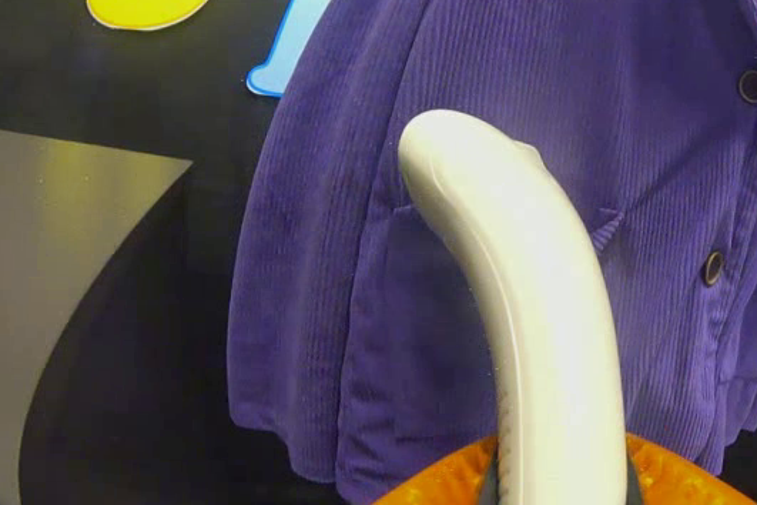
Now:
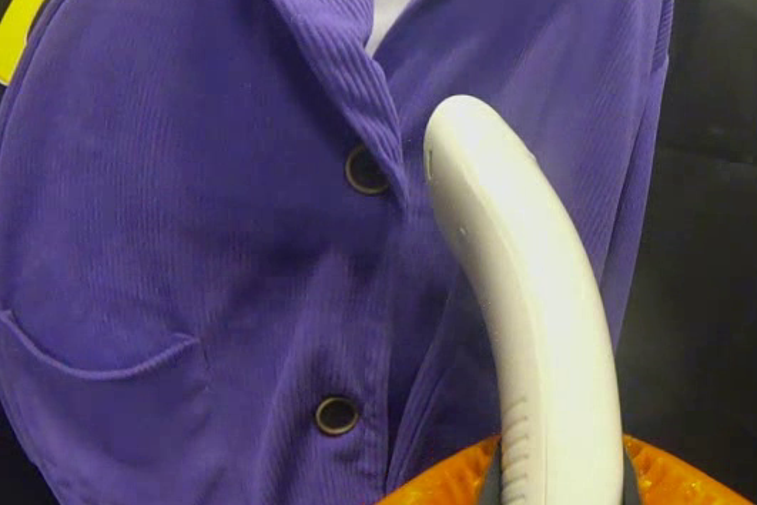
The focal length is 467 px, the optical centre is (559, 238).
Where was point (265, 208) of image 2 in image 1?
[703, 105]
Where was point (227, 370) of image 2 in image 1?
[654, 224]
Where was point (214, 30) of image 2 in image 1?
out of view
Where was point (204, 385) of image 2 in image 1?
[631, 239]
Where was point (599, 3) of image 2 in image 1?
out of view
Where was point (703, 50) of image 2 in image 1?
out of view
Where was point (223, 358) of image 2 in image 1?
[653, 215]
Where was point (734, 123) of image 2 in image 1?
out of view
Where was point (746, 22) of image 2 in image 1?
out of view
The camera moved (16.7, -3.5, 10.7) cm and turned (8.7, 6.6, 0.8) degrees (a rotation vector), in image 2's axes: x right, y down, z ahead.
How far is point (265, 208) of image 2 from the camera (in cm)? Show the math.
Same point in image 1: (703, 105)
Lens distortion: too large to triangulate
Depth by eye ≈ 15.9 cm
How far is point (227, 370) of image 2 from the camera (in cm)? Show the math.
Same point in image 1: (654, 224)
Lens distortion: too large to triangulate
Depth by eye ≈ 15.7 cm
